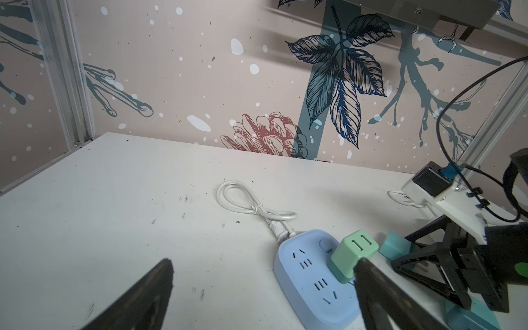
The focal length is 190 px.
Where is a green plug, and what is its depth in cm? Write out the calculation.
Location: (358, 246)
Opposite edges: (333, 274), (368, 235)
Apparent size = sqrt((368 - 333)^2 + (274 - 235)^2) = 52 px
True size: about 5.7 cm
Distance = focal length * true size / apparent size = 190 * 5.7 / 52 = 20.8 cm
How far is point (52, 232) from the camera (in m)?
0.225
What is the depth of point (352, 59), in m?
0.500
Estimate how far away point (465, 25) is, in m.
0.355
